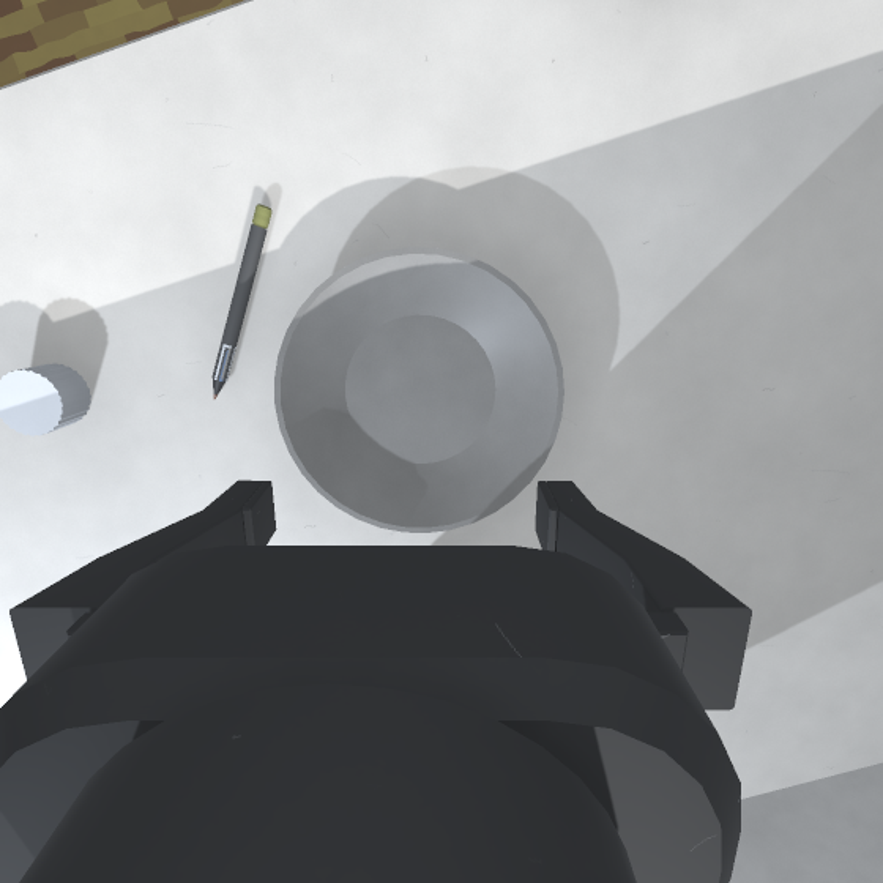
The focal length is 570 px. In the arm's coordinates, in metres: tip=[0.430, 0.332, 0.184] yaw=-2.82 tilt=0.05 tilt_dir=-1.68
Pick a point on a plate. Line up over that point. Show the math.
Plate: at (418, 390)
Where the gripper would land: (415, 407)
Offset right in the picture ≈ 0.002 m
Offset up in the picture ≈ 0.009 m
Picture right, in the arm's axes = (cos(yaw), sin(yaw)) = (cos(-2.82), sin(-2.82)) = (-0.949, -0.316)
Picture up, in the arm's axes = (-sin(yaw), cos(yaw)) = (0.316, -0.949)
Move = offset right × picture right + offset up × picture up = 0.002 × (-0.949, -0.316) + 0.009 × (0.316, -0.949) = (0.001, -0.009) m
Goal = tip + move = (0.430, 0.332) + (0.001, -0.009) = (0.431, 0.323) m
Length of the move = √(0.001² + (-0.009)²) = 0.009 m
Lined up to begin with (within 0.02 m)? 0.009 < 0.02, so yes
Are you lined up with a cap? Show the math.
Cap: at (43, 399)
Where the gripper would land: (415, 407)
Offset right in the picture ≈ -0.177 m
Offset up in the picture ≈ 0.009 m
Picture right, in the arm's axes = (cos(yaw), sin(yaw)) = (cos(-2.82), sin(-2.82)) = (-0.949, -0.316)
Picture up, in the arm's axes = (-sin(yaw), cos(yaw)) = (0.316, -0.949)
Move = offset right × picture right + offset up × picture up = -0.177 × (-0.949, -0.316) + 0.009 × (0.316, -0.949) = (0.171, 0.047) m
Goal = tip + move = (0.430, 0.332) + (0.171, 0.047) = (0.601, 0.379) m
Length of the move = √(0.171² + 0.047²) = 0.177 m
Lined up (within 0.02 m)? 0.177 ≥ 0.02, so no
